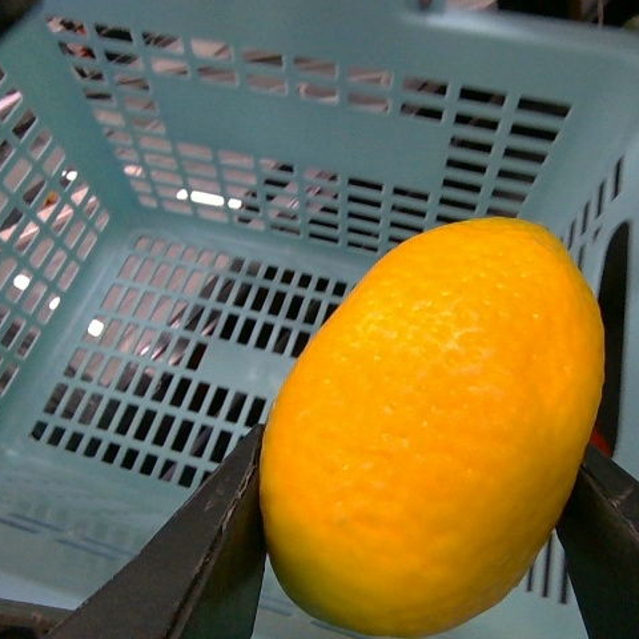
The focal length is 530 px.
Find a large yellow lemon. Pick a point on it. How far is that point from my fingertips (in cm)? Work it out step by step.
Where the fingertips would meet: at (405, 444), depth ≈ 10.0 cm
Large yellow lemon: at (437, 420), depth ≈ 6.9 cm
Ahead = object depth − fingertip depth = 6.9 − 10.0 = -3.1 cm
Right of the fingertips ≈ 0.2 cm
Down from the fingertips ≈ -1.0 cm
Distance = √(ahead² + right² + down²) = √((-3.1)² + 0.2² + (-1.0)²) = 3.3 cm
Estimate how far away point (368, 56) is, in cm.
26.8
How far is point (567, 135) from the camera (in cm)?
27.4
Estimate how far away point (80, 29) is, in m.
0.31
